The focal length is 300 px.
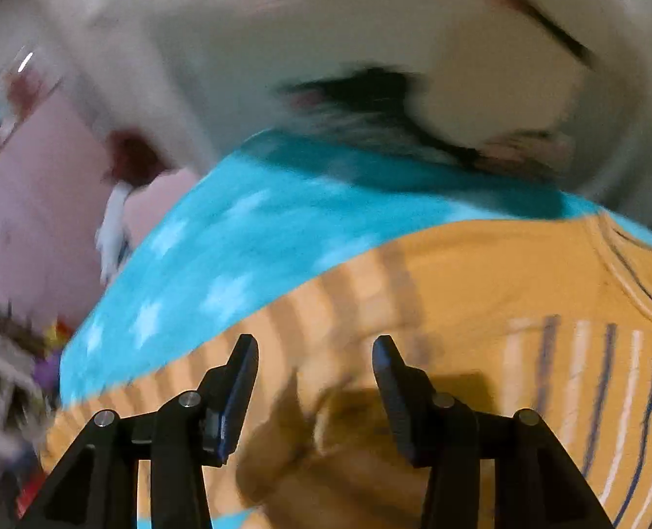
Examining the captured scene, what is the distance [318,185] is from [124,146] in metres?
1.04

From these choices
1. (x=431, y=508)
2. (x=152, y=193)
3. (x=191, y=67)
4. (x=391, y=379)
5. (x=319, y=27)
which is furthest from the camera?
(x=152, y=193)

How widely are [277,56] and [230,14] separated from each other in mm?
55

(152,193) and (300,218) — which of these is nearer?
(300,218)

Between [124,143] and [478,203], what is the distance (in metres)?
1.21

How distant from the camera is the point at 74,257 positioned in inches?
48.01

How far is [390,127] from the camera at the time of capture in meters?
0.23

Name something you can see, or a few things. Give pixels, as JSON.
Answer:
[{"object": "sweater", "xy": [490, 298]}]

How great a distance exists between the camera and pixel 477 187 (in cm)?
22.7

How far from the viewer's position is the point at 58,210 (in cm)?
107.1

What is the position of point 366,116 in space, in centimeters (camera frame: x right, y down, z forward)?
(3.5, -12.5, 23.0)

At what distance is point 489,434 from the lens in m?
0.06

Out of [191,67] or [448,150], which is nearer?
[448,150]

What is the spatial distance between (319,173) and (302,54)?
143 mm

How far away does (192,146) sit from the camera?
0.55m

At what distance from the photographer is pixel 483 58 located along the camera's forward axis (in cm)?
11.7

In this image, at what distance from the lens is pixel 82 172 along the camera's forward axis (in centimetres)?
112.3

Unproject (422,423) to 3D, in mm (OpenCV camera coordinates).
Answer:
(26, 42, 69)
